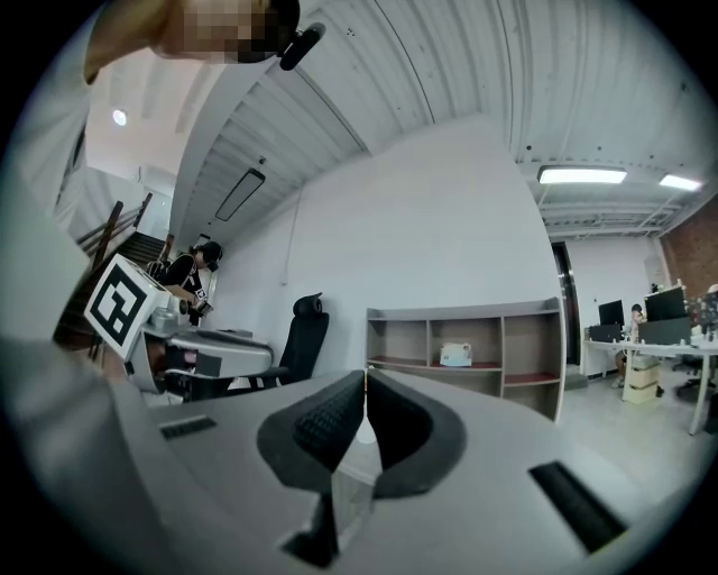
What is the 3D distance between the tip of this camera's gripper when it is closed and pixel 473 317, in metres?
0.69

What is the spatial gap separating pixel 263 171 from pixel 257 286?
1418mm

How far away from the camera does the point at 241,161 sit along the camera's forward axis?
1459mm

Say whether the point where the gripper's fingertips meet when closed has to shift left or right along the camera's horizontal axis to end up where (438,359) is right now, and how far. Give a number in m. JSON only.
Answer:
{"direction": "right", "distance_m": 0.376}

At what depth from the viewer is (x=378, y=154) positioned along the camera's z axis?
1.32 metres

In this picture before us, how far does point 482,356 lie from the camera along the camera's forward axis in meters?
0.66

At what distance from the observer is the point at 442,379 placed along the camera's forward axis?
2.362 ft

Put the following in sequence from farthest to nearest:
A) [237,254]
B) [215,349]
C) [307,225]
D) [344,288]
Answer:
[237,254] > [307,225] > [344,288] > [215,349]

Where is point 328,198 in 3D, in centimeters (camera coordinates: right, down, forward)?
(-33.4, -84.3, 152.9)

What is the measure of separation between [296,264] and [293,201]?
0.96m

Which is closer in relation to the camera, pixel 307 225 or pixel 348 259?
pixel 348 259

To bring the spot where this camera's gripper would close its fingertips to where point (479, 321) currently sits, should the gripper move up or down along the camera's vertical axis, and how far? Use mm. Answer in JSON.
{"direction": "down", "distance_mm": 119}

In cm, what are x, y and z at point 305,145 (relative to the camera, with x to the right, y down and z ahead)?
(-58.2, -143.0, 140.8)

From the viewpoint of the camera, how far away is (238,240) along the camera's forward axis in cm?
284.5

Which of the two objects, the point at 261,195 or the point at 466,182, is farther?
the point at 261,195

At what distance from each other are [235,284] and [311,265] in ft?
6.26

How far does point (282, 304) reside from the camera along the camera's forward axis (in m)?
1.51

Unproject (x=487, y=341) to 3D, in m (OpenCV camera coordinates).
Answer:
(0.574, 0.261, 0.660)

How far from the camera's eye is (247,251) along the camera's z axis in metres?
2.38

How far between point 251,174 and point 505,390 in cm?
237.6

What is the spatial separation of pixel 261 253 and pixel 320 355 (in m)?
1.64

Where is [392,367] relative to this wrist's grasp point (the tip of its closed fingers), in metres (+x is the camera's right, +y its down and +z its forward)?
(0.166, 0.393, 0.754)

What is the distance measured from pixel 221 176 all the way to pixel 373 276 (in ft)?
7.83

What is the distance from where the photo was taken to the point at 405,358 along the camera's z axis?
2.739 ft

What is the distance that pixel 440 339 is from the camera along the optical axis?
777 millimetres

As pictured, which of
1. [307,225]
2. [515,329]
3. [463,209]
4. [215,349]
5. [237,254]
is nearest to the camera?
[215,349]
